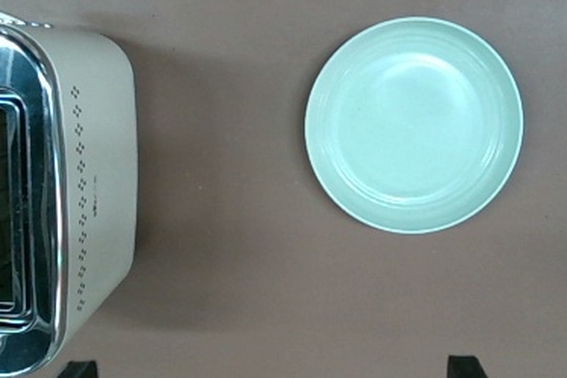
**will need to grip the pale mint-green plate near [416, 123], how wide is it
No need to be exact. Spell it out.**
Twenty centimetres

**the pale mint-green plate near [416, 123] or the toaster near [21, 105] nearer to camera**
The toaster

